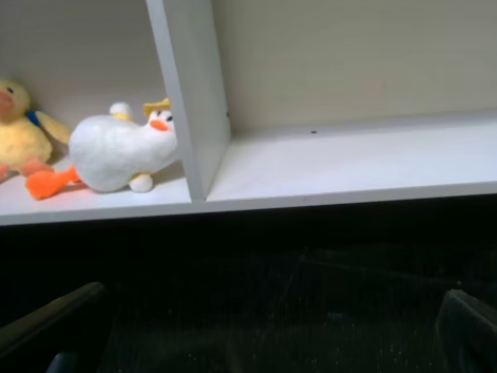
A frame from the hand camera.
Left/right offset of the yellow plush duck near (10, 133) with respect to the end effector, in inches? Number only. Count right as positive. -12.4
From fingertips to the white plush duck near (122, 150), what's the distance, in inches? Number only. 11.0
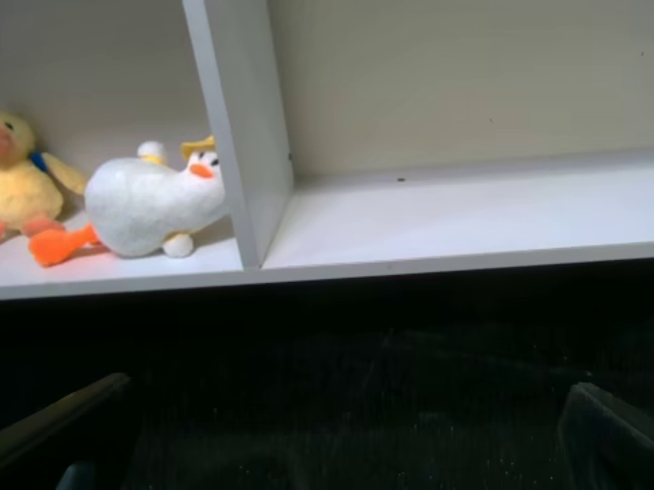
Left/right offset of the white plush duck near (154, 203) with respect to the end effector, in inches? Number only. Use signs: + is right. -5.9
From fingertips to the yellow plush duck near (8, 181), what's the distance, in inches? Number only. 17.4
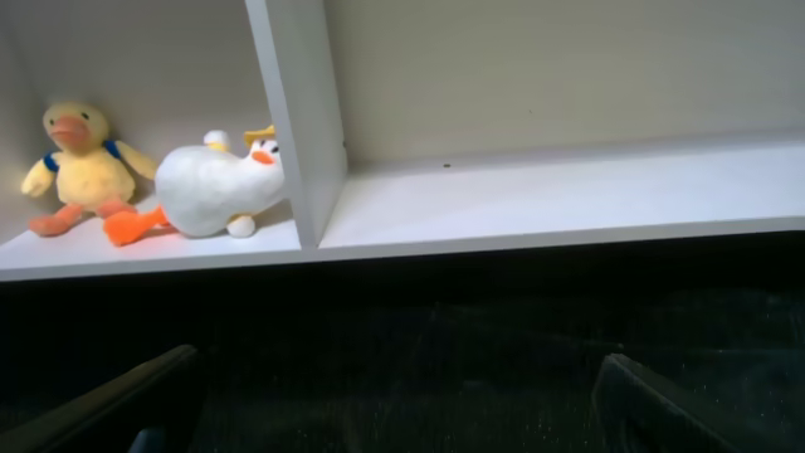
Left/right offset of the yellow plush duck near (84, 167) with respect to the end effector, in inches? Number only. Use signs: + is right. -12.4
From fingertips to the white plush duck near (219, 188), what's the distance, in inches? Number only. 11.0
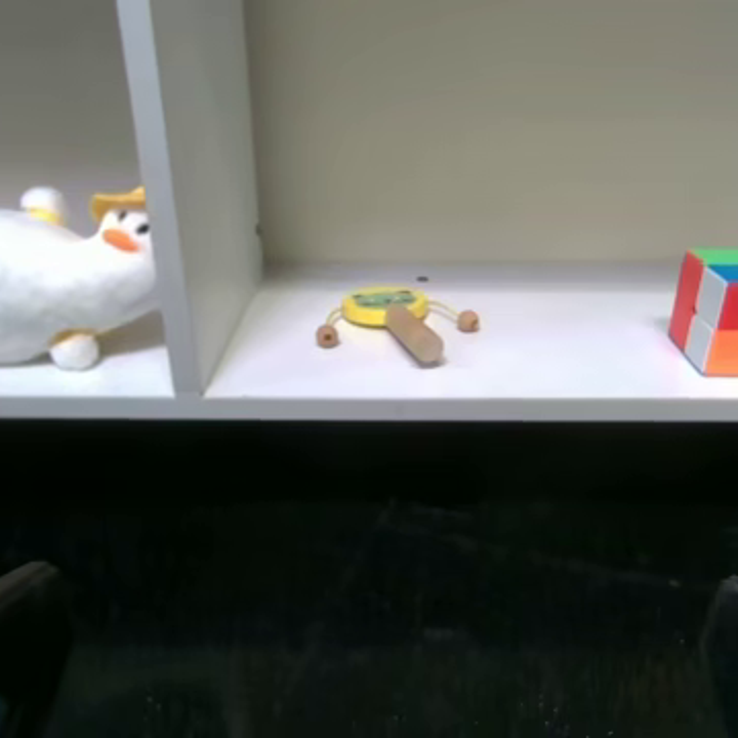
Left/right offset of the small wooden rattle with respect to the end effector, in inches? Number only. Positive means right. -0.2
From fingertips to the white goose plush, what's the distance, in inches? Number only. 11.2
